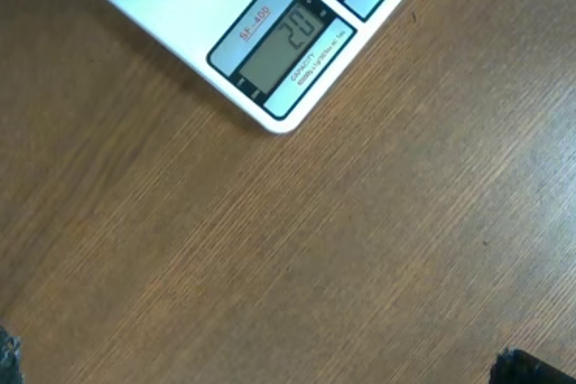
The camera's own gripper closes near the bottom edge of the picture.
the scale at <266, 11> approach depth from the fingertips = 22.8 cm
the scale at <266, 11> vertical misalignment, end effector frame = 3.9 cm up
